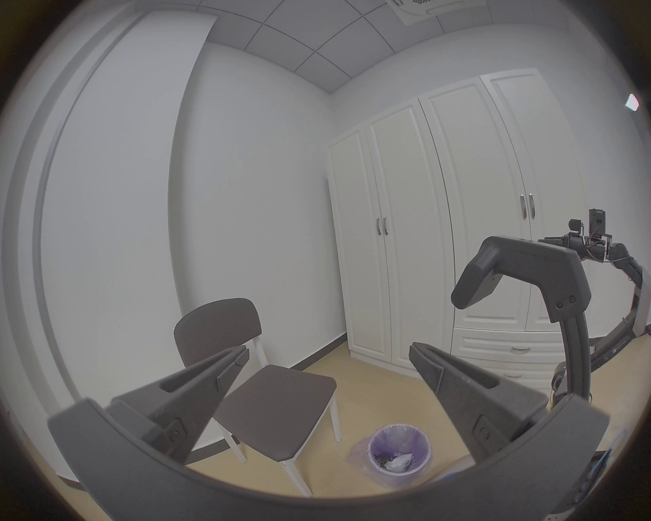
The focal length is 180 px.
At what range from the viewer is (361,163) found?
1.052m

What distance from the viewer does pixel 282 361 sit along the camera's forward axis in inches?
45.89

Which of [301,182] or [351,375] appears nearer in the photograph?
[351,375]

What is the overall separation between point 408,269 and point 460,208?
435 millimetres

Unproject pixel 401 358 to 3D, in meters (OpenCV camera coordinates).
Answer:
(0.531, 0.659, 1.049)

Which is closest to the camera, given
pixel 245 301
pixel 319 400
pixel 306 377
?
pixel 319 400

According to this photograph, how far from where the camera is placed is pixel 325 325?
4.856ft

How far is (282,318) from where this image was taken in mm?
1192

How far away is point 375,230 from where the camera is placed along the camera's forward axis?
107.5 centimetres

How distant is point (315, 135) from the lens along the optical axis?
1.465m

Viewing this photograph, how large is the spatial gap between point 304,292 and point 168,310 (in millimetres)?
929

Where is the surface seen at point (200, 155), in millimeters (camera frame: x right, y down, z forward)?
(-738, -634, 817)

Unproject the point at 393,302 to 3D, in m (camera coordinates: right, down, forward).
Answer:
(0.439, 0.255, 1.056)

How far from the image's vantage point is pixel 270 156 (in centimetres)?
115.0

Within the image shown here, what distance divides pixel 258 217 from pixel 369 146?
85.6 cm

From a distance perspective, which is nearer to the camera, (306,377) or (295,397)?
(295,397)

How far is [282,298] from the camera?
1.202 m

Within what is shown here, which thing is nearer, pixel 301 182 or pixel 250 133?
pixel 250 133

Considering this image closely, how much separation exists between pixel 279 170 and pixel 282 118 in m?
0.535

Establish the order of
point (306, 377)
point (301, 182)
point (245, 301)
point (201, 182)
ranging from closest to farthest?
point (306, 377) < point (245, 301) < point (201, 182) < point (301, 182)

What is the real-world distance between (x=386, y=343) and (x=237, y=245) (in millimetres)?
1175

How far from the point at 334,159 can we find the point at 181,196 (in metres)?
1.045

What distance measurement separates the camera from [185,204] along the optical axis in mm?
780
